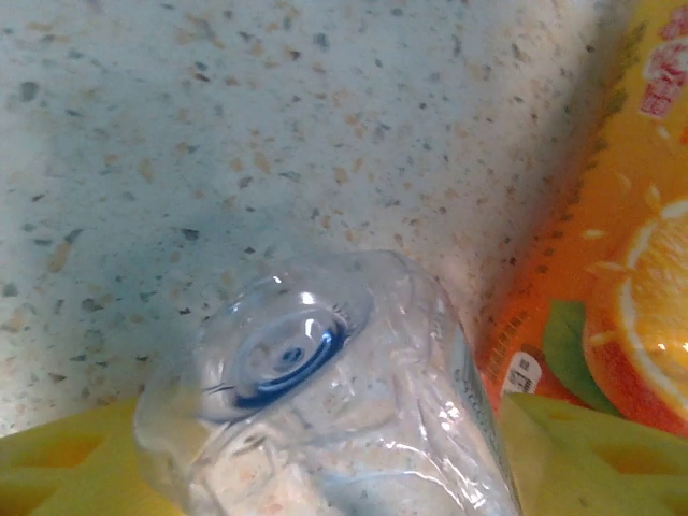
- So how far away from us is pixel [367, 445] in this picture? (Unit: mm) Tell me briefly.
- Somewhere near 63 millimetres.
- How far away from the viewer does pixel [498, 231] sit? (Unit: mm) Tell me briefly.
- About 124 millimetres from the camera.
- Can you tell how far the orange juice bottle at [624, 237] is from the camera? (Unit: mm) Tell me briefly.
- I'd say 94 millimetres.
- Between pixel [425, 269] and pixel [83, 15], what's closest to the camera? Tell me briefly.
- I'd say pixel [83, 15].
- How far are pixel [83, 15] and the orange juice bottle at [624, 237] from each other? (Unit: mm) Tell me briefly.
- About 117 millimetres, straight-line.
